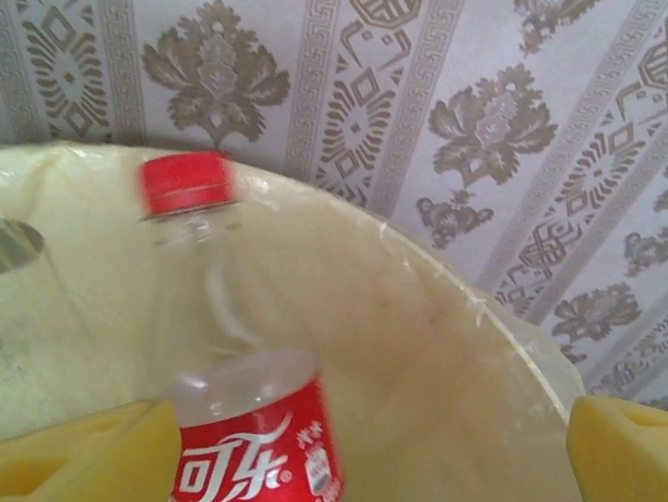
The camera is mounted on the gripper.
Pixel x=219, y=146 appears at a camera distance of twenty-seven centimetres.
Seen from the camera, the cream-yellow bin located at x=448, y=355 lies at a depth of seventeen centimetres.
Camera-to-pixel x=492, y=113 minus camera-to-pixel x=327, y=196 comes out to six centimetres.
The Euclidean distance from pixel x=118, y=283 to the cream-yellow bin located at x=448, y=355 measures fourteen centimetres.
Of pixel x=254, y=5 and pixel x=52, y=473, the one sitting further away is pixel x=254, y=5.
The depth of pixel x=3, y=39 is twenty-three centimetres.
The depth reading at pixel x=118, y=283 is twenty-two centimetres.
